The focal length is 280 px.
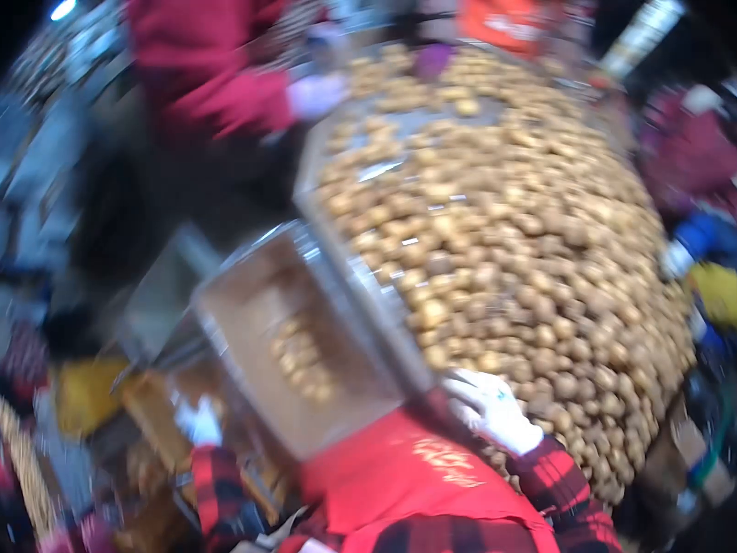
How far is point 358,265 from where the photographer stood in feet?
1.652

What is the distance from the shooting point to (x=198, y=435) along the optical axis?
403 millimetres

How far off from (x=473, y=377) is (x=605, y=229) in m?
0.399

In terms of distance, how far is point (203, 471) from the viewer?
0.333 m

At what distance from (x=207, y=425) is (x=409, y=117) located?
0.794 meters

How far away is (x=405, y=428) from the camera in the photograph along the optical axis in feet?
1.387

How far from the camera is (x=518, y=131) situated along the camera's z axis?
57.0 centimetres

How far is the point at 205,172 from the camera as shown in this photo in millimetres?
916

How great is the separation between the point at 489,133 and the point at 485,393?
574 mm

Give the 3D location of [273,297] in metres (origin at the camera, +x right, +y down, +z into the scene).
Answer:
(-0.256, 0.054, 0.739)

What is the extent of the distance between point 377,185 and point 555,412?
0.583m

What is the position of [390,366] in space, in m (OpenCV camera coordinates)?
(0.041, 0.166, 0.506)

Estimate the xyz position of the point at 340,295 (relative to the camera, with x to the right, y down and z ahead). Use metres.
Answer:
(-0.051, 0.035, 0.509)

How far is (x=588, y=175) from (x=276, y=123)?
66.7 cm

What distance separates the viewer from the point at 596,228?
0.413 metres

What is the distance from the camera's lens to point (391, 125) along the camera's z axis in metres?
0.592

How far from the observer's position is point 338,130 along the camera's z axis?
0.566m
